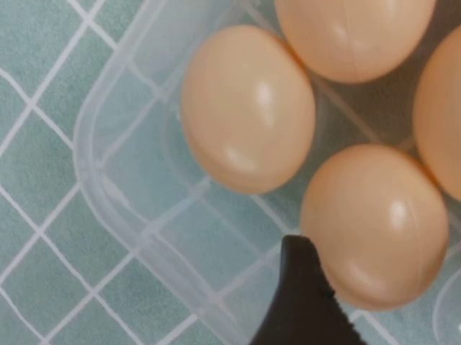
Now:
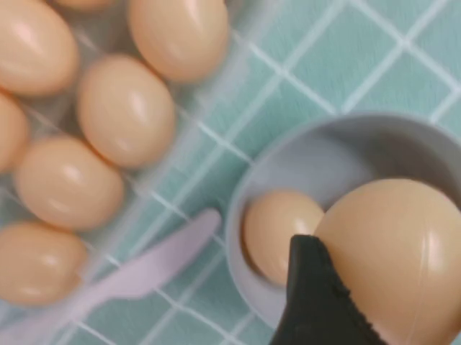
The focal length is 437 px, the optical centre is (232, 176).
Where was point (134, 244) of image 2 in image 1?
out of view
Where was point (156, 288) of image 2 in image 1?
out of view
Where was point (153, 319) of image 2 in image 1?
out of view
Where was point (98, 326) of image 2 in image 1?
out of view
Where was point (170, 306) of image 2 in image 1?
out of view
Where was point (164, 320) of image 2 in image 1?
out of view
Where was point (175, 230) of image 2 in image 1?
out of view
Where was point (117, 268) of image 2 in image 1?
out of view
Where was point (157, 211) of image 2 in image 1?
out of view
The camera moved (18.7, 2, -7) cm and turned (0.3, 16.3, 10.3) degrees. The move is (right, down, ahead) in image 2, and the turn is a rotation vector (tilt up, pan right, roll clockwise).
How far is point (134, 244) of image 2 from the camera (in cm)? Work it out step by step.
Match in image 1: out of view, so can't triangulate
Depth ≈ 26.5 cm
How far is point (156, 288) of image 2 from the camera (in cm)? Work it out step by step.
Match in image 1: out of view, so can't triangulate
Depth ≈ 27.2 cm
